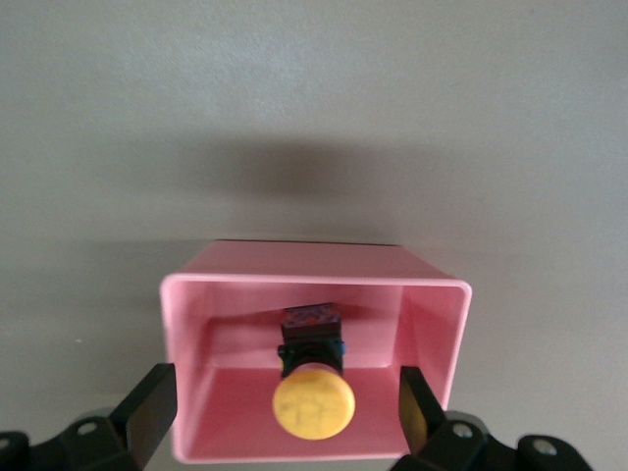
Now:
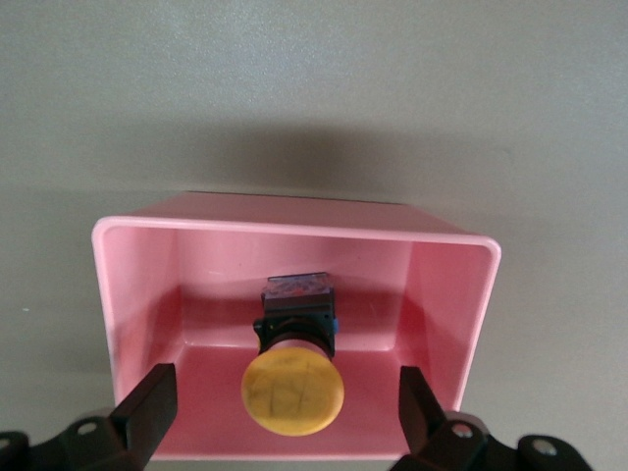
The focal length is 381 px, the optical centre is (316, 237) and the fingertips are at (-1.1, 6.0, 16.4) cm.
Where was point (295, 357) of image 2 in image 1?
[315, 377]
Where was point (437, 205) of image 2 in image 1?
[422, 246]
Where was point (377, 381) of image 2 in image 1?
[379, 393]
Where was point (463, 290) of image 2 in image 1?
[444, 321]
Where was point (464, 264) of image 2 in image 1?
[443, 300]
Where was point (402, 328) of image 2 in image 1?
[397, 348]
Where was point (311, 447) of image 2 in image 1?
[328, 449]
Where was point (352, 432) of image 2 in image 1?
[361, 436]
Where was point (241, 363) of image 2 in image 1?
[265, 381]
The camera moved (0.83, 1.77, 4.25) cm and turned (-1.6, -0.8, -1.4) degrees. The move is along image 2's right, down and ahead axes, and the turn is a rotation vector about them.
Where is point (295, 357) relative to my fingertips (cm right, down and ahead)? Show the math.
In image 1: (315, 377)
Lens distortion: small
Without the rotation = (315, 377) rotated by (1.6, 0.8, 1.4) degrees = (317, 365)
Parallax in x = 317 − 295 = 22 px
Pixels from centre = 317 − 316 = 1 px
Depth = (focal length × move right − pixels from centre × move ahead) / parallax = (381 × 0.83 − 1 × 4.25) / 22 = (316.23 − 4.25) / 22 = 311.98 / 22 = 14.2 cm
Right of the camera = (x − centre x) × depth / focal length = (295 − 316) × 14.2 / 381 = -0.8 cm
Down from the camera = (y − centre y) × depth / focal length = (357 − 237) × 14.2 / 381 = 4.5 cm
From the fingertips = (right, down, depth) − fingertips = (-0.8, 4.5, 14.2) − (-1.1, 6.0, 16.4) = (0.3, -1.5, -2.2) cm
Would closing now pinch that exact spot? maybe
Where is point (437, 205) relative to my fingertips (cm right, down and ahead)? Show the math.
In image 1: (422, 246)
Lens distortion: small
Without the rotation = (422, 246) rotated by (1.6, 0.8, 1.4) degrees = (428, 238)
Parallax in y = 238 − 205 = 33 px
Pixels from centre = 238 − 237 = 1 px
Depth = (focal length × move down − pixels from centre × move ahead) / parallax = (381 × 1.77 − 1 × 4.25) / 33 = (674.37 − 4.25) / 33 = 670.12 / 33 = 20.3 cm
Right of the camera = (x − centre x) × depth / focal length = (437 − 316) × 20.3 / 381 = 6.4 cm
Down from the camera = (y − centre y) × depth / focal length = (205 − 237) × 20.3 / 381 = -1.7 cm
From the fingertips = (right, down, depth) − fingertips = (6.4, -1.7, 20.3) − (-1.1, 6.0, 16.4) = (7.5, -7.7, 3.9) cm
Would closing now pinch that exact spot? no
